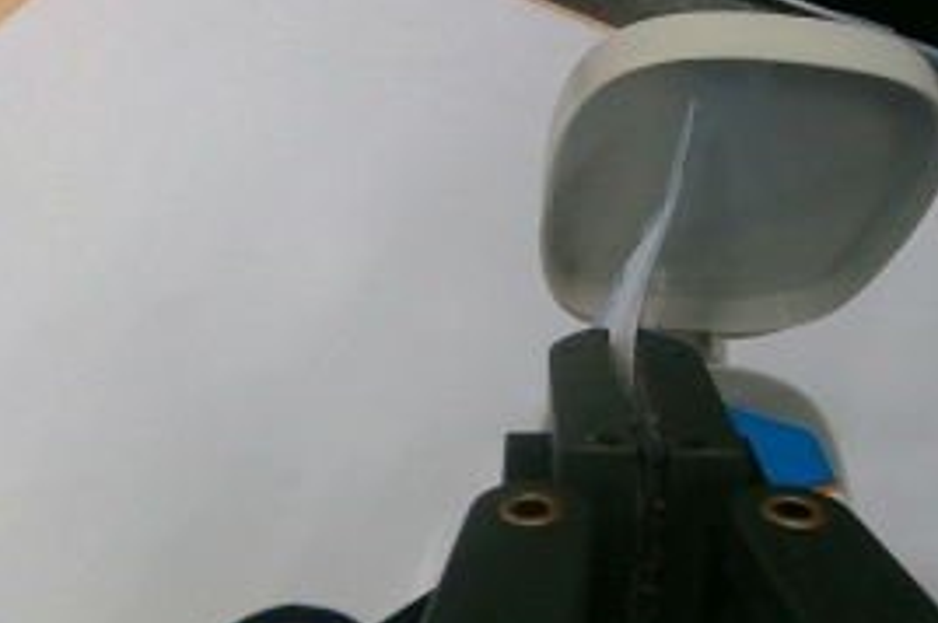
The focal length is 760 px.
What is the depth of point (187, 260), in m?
0.30
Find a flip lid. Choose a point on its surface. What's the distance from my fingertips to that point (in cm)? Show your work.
Where the fingertips would meet: at (634, 426), depth ≈ 11.2 cm
Flip lid: at (820, 124), depth ≈ 13.4 cm
Forward = object depth - fingertip depth = 13.4 - 11.2 = 2.2 cm
Right of the fingertips ≈ 3.5 cm
Down from the fingertips ≈ -5.3 cm
Distance = √(forward² + right² + down²) = √(2.2² + 3.5² + (-5.3)²) = 6.7 cm
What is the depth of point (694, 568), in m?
0.09
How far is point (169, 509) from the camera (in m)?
0.26
